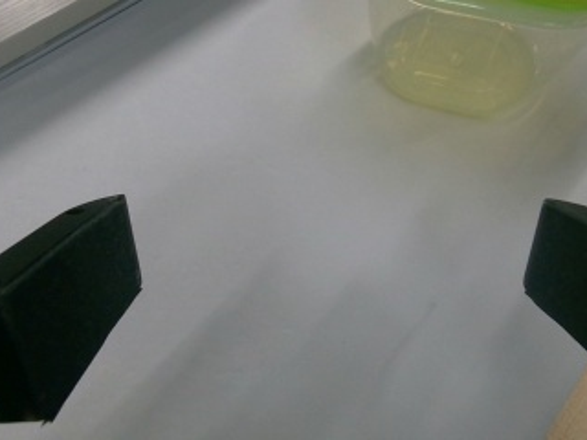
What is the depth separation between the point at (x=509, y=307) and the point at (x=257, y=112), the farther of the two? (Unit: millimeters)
44
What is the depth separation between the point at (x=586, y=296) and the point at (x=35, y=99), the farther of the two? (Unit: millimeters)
106
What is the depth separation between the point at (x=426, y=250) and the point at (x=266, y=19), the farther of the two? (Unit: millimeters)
62
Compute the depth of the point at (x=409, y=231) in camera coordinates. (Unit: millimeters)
141
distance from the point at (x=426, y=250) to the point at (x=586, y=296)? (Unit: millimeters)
65
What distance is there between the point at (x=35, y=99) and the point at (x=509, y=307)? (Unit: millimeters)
208
